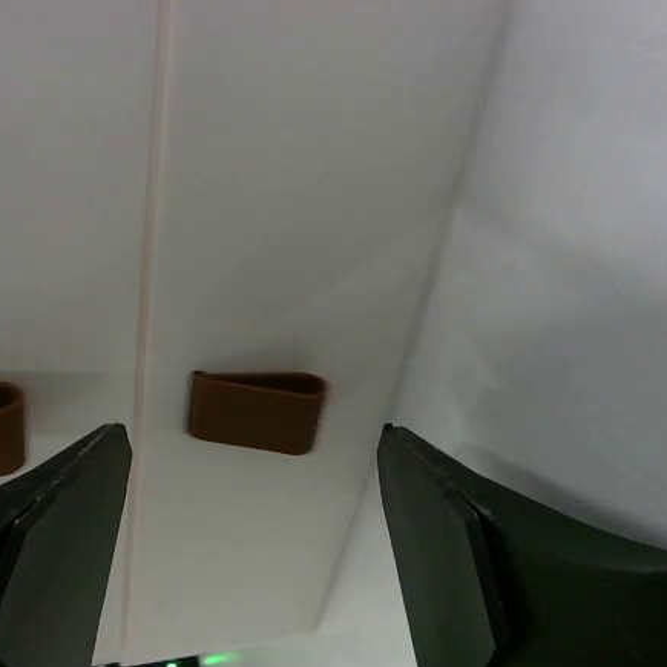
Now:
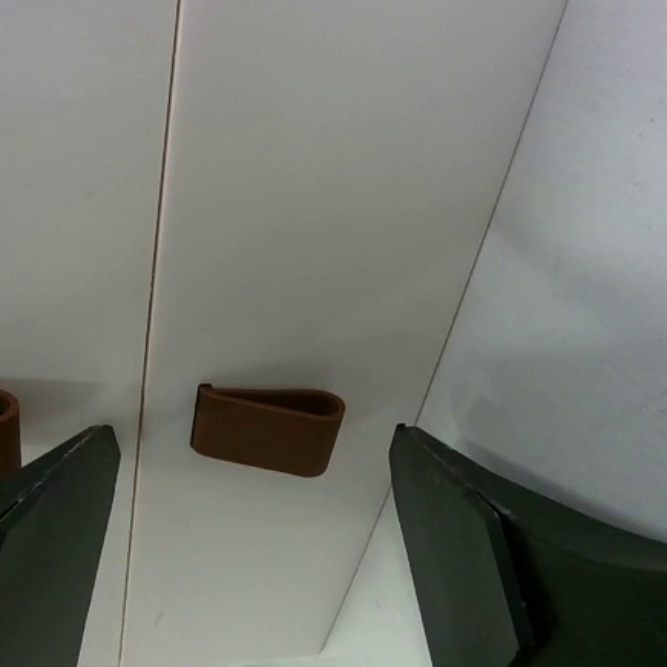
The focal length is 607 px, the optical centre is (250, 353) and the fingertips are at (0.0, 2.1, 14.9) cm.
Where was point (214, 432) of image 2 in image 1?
[208, 416]
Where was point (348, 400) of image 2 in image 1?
[331, 380]
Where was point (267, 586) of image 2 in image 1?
[264, 567]
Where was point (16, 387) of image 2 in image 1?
[21, 379]
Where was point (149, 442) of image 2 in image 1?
[147, 427]
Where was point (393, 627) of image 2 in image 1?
[384, 605]
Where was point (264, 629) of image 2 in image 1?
[262, 609]
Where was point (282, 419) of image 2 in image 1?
[271, 400]
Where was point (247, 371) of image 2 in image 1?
[236, 356]
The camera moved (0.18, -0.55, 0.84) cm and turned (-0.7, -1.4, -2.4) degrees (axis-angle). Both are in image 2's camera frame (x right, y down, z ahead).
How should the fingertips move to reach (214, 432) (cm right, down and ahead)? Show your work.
Same point in image 1: (208, 416)
Lens distortion: small
Corrected for the turn = (208, 416) rotated by (0.7, 1.4, 2.4) degrees = (220, 407)
Parallax in y = 407 - 432 = -25 px
Pixels from centre = 407 - 353 = 54 px
Depth = (focal length * move down - pixels from centre * move ahead) / parallax = (607 * (-0.55) - 54 * 0.84) / (-25) = (-333.85 - 45.36) / (-25) = -379.21 / (-25) = 15.2 cm
Right of the camera = (x - centre x) * depth / focal length = (214 - 250) * 15.2 / 607 = -0.9 cm
Down from the camera = (y - centre y) * depth / focal length = (432 - 353) * 15.2 / 607 = 2.0 cm
Offset = (right, down, depth) - fingertips = (-0.9, 2.0, 15.2) - (0.0, 2.1, 14.9) = (-0.9, -0.1, 0.3) cm
Between the fingers? yes
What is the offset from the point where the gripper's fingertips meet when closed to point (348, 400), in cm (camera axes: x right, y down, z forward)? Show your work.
Same point in image 1: (331, 380)
Lens distortion: small
Corrected for the turn = (331, 380) rotated by (0.7, 1.4, 2.4) degrees = (345, 376)
Parallax in y = 376 - 400 = -24 px
Pixels from centre = 376 - 353 = 23 px
Depth = (focal length * move down - pixels from centre * move ahead) / parallax = (607 * (-0.55) - 23 * 0.84) / (-24) = (-333.85 - 19.32) / (-24) = -353.17 / (-24) = 14.7 cm
Right of the camera = (x - centre x) * depth / focal length = (348 - 250) * 14.7 / 607 = 2.4 cm
Down from the camera = (y - centre y) * depth / focal length = (400 - 353) * 14.7 / 607 = 1.1 cm
Offset = (right, down, depth) - fingertips = (2.4, 1.1, 14.7) - (0.0, 2.1, 14.9) = (2.4, -1.0, -0.2) cm
Between the fingers? maybe
